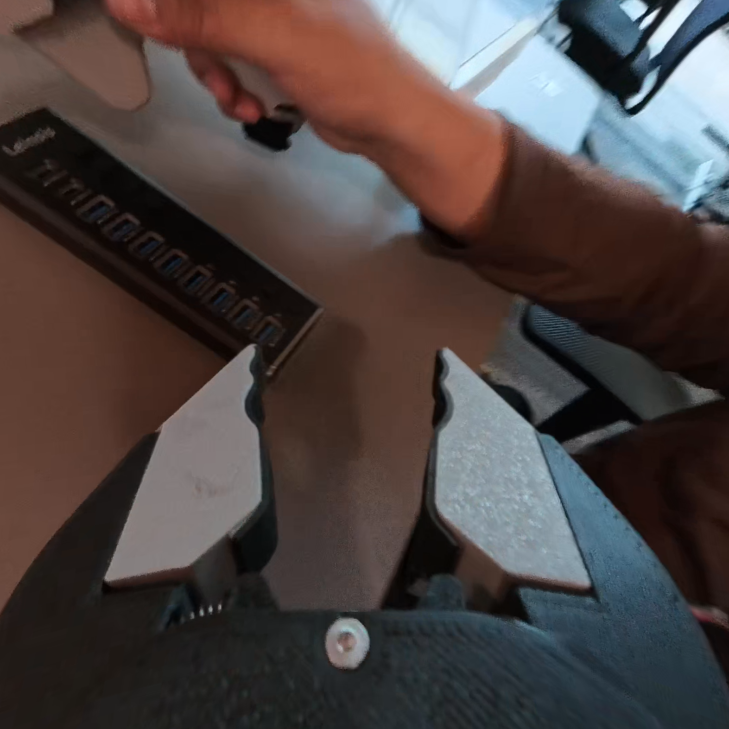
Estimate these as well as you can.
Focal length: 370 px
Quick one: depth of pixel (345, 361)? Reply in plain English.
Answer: 21.6 cm from the camera.
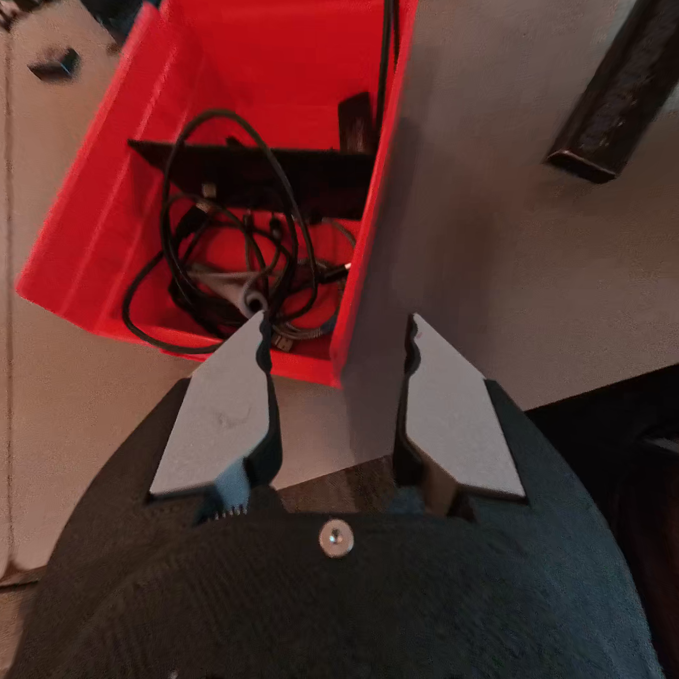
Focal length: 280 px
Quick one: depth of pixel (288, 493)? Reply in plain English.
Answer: 65.0 cm from the camera.
